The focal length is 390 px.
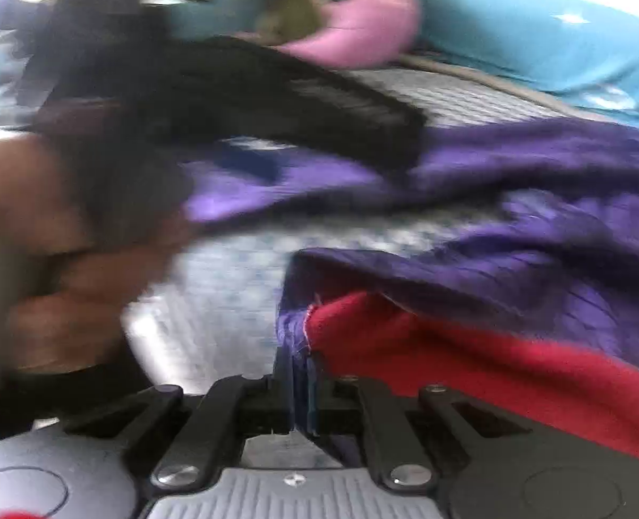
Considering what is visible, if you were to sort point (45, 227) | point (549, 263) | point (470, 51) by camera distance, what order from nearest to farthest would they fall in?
1. point (45, 227)
2. point (549, 263)
3. point (470, 51)

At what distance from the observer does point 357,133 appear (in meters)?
0.121

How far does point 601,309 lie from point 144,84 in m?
0.251

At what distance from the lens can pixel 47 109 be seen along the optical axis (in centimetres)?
9.0

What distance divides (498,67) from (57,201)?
0.630m

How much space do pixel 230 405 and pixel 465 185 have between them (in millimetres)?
264

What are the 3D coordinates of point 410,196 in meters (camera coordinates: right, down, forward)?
(0.069, -0.047, 0.290)

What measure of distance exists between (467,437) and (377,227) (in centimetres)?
21.9

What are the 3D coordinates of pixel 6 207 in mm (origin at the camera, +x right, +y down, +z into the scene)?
(-89, -15, 87)

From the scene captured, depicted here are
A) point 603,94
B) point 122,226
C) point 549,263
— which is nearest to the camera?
point 122,226

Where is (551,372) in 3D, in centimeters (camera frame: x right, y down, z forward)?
(9.9, 4.7, 14.3)

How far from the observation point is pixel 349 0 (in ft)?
1.793

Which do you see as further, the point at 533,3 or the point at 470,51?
the point at 470,51

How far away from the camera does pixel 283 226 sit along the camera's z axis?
0.927 ft

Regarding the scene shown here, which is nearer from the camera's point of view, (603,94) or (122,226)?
(122,226)

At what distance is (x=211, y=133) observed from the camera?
0.129 metres

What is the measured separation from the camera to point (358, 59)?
1.764 ft

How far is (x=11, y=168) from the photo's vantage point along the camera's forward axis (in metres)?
0.084

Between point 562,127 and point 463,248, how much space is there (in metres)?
0.260

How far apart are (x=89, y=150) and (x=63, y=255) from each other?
0.116 ft

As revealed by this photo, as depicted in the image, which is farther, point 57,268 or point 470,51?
point 470,51

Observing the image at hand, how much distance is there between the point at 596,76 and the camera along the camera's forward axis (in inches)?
16.17

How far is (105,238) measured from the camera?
0.120 metres
